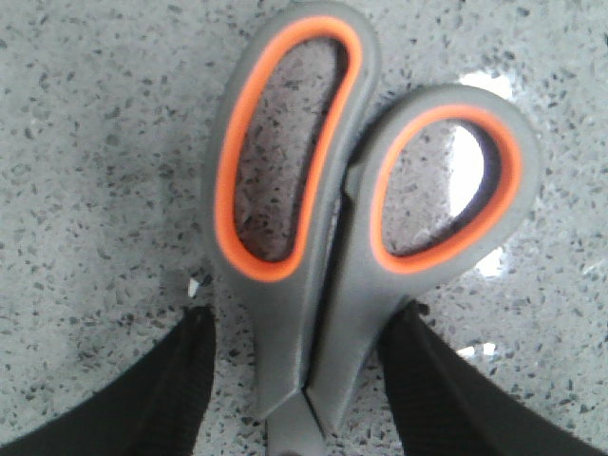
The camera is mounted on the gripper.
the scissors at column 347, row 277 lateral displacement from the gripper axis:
right by 1.1 centimeters
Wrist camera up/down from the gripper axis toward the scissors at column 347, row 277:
up
